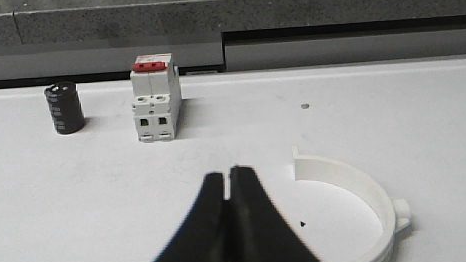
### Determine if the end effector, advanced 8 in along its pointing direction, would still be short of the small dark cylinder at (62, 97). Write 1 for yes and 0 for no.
1

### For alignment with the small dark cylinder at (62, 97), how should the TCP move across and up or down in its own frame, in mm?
It's 164 mm to the left and 120 mm down in the gripper's frame.

